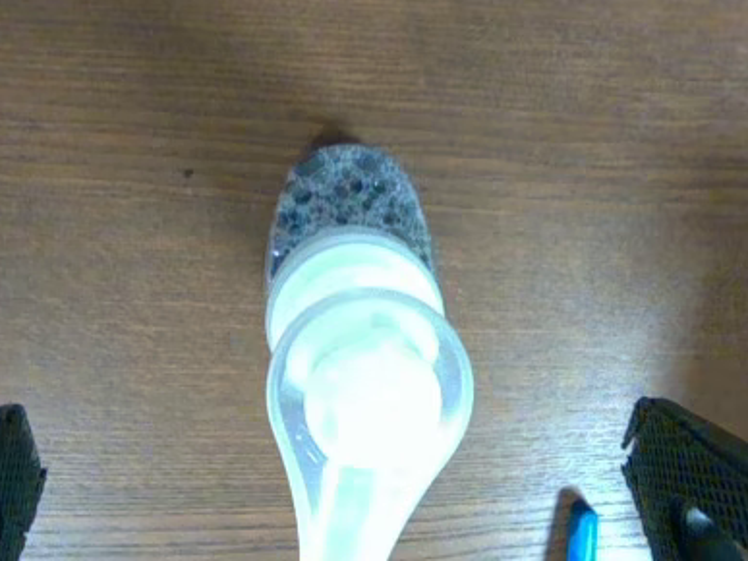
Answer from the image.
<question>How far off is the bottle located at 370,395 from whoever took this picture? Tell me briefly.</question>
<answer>About 10.3 centimetres.</answer>
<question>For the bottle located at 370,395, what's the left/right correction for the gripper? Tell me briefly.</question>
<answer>Looks like 0.6 centimetres right.</answer>
